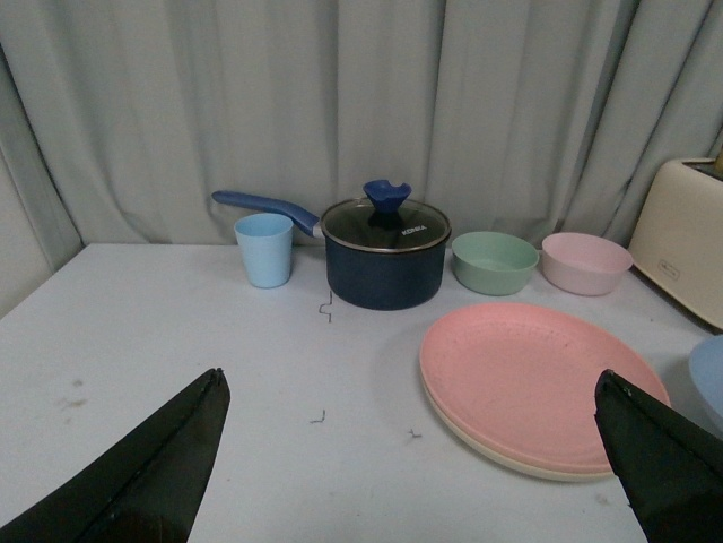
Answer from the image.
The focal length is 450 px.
Operator: depth from camera for the spot at <288, 227>
In centimeters, please. Return JSON.
Robot: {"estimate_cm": 58}
Operator: Tell me which of the pink plate at <531, 375> and the spot at <704, 91> is more distant from the lens. Return JSON.
Robot: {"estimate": "spot at <704, 91>"}
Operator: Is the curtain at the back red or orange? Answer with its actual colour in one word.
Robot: Grey
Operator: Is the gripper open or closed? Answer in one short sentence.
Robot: The gripper is open.
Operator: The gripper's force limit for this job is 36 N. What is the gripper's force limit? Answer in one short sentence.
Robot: The force limit is 36 N.
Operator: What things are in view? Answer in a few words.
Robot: Lidded pot, cup, bowls, pink plate, toaster, table, curtain, gripper fingers.
